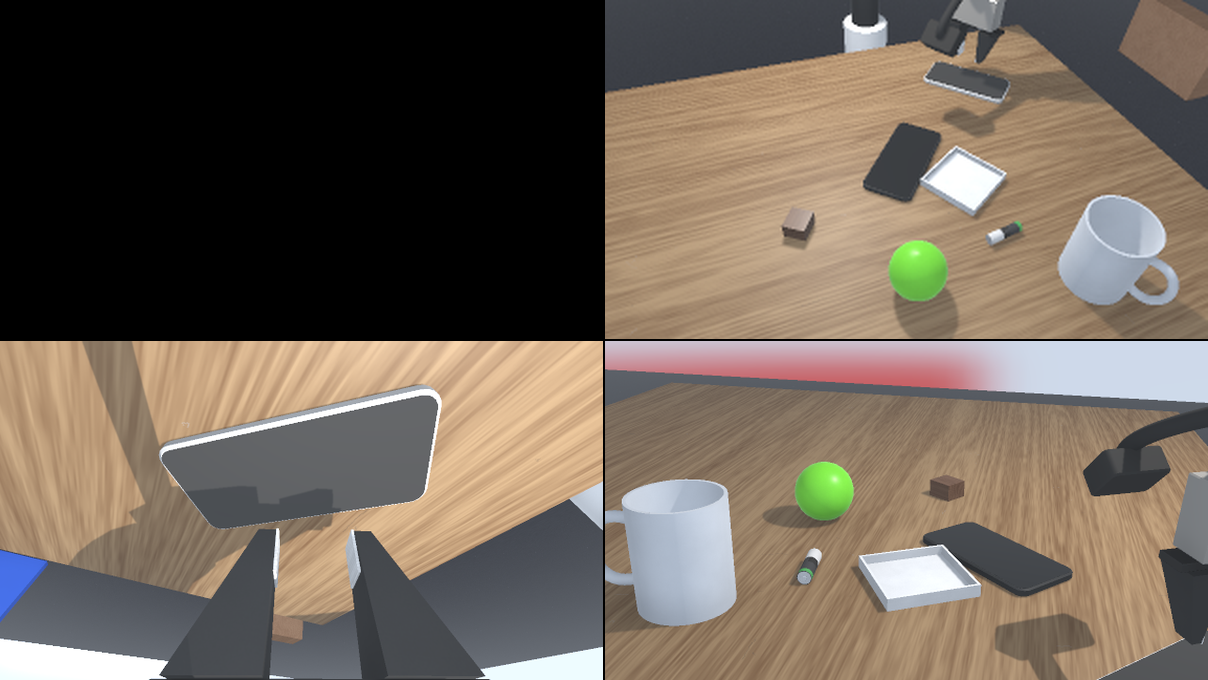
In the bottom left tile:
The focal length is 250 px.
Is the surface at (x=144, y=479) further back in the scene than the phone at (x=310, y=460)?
yes
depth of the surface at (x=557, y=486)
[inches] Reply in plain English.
The camera sees the surface at (x=557, y=486) at a depth of 6.2 in.
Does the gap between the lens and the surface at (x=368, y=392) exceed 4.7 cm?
yes
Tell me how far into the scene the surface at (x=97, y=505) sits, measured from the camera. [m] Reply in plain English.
The surface at (x=97, y=505) sits 0.178 m from the camera.
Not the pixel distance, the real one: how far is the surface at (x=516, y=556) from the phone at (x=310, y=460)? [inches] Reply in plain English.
The 3D distance between the surface at (x=516, y=556) and the phone at (x=310, y=460) comes to 72.5 in.
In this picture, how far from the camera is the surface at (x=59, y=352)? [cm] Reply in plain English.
The depth of the surface at (x=59, y=352) is 10.7 cm.
